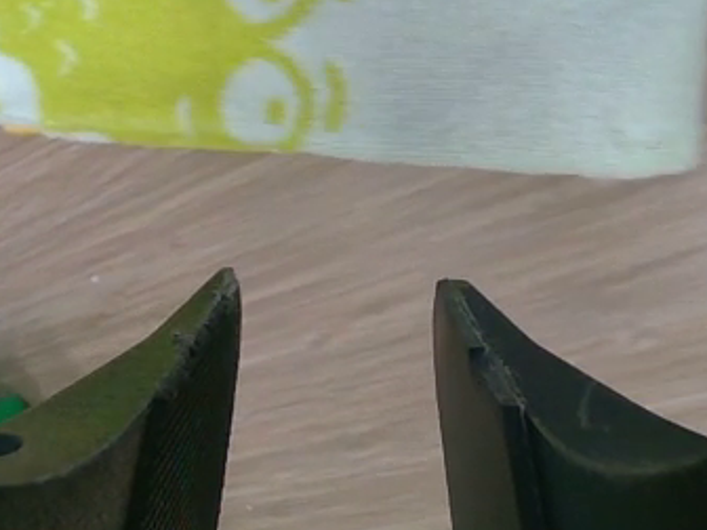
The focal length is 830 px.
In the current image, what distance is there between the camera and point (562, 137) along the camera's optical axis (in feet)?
0.693

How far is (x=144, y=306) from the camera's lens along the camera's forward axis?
31.6 centimetres

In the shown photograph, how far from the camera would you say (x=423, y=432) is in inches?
11.43

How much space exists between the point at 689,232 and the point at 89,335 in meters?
0.228

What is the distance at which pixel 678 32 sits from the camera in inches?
7.67

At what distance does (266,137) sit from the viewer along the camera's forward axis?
0.240 metres

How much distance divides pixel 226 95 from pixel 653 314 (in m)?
0.140

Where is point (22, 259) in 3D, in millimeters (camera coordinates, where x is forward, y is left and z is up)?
(331, 132, 2)

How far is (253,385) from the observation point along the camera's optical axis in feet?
1.022

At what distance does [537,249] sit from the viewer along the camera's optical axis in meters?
0.246

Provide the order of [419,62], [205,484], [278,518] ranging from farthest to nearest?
[278,518] → [419,62] → [205,484]

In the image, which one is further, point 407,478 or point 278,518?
point 278,518

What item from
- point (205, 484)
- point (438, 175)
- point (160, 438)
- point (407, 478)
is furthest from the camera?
point (407, 478)

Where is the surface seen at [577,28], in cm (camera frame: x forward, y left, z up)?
(20.2, -5.6, 5.9)

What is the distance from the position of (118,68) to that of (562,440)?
0.213m

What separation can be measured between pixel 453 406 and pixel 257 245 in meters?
0.173

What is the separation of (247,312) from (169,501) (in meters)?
0.213

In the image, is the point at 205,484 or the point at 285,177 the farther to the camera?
the point at 285,177

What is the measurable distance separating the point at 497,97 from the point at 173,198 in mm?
128

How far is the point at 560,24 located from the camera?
20.3cm

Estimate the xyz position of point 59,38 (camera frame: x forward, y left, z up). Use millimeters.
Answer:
(258, 93, 72)

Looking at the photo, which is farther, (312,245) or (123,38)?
(312,245)

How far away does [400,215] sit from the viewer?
259 millimetres
